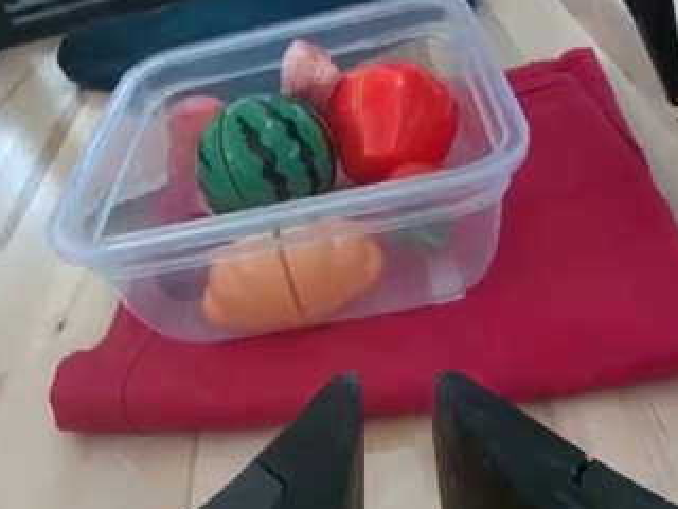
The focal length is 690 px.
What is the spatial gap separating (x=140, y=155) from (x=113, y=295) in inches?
2.67

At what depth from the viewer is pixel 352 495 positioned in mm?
74

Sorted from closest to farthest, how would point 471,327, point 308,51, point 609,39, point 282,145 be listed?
point 471,327 < point 282,145 < point 308,51 < point 609,39

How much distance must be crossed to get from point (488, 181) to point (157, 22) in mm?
413

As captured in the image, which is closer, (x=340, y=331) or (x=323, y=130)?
(x=340, y=331)

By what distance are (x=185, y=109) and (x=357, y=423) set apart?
0.927 ft

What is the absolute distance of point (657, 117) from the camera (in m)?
0.34

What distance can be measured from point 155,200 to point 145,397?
0.344 feet

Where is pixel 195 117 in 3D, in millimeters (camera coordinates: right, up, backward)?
(-70, 66, -336)

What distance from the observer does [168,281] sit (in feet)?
0.80

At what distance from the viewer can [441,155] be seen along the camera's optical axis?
1.003ft

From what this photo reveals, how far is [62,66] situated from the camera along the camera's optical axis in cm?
54.6

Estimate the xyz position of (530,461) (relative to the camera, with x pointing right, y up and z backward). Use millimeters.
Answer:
(21, -22, -73)

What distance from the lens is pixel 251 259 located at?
234mm

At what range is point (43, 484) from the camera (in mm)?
246

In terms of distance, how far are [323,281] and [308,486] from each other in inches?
6.99

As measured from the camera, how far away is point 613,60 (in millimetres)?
394

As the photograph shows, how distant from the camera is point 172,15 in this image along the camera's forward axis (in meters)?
0.55

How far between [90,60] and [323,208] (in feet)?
1.29

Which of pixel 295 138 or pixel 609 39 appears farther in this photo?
pixel 609 39

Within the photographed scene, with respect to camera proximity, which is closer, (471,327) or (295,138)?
(471,327)

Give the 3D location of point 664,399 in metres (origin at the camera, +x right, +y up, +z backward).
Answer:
(0.104, -0.046, -0.218)

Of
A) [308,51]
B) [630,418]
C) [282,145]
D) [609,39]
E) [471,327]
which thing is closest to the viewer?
[630,418]
